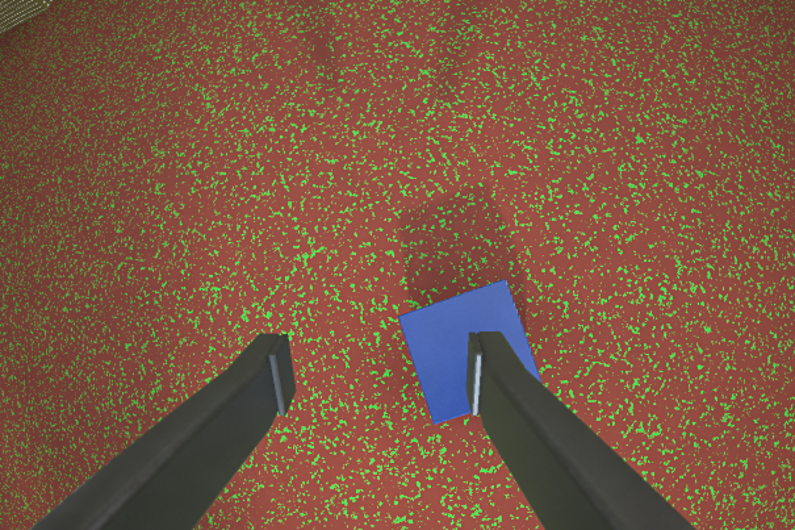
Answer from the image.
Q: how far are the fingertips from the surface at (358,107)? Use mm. 230 millimeters
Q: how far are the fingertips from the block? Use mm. 83 millimeters
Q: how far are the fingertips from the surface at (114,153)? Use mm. 367 millimeters
